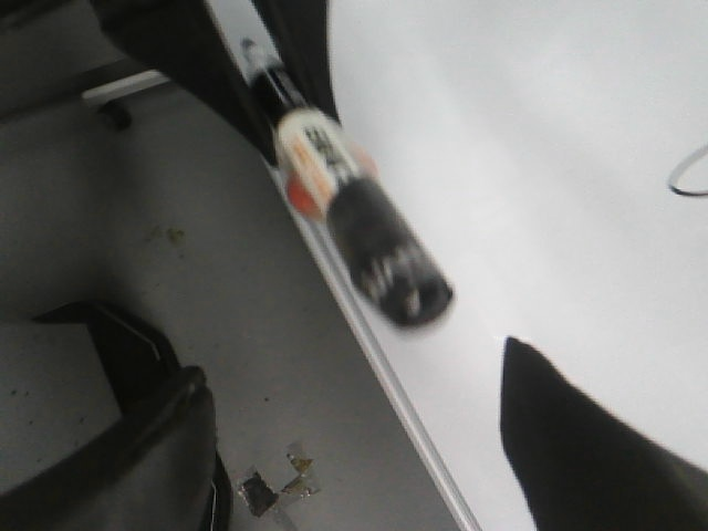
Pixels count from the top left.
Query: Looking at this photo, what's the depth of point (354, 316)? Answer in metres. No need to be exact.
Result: Around 0.44 m.
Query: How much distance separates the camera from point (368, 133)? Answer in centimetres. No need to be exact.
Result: Around 40 cm.
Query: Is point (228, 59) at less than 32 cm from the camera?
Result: Yes.
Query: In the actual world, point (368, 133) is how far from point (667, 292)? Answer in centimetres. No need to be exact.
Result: Around 22 cm.
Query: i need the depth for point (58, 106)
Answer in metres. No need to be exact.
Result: Around 1.21 m.
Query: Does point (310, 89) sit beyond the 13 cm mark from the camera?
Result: Yes.
